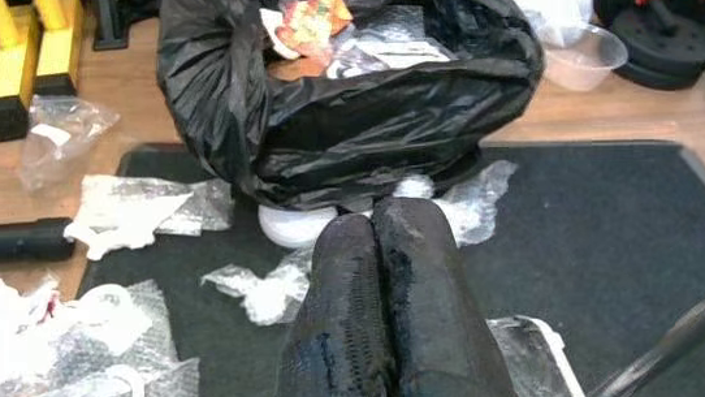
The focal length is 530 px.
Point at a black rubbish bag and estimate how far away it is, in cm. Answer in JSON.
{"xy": [306, 142], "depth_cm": 65.0}
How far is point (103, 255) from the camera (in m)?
0.65
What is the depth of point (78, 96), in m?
0.88
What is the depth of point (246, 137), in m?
0.58
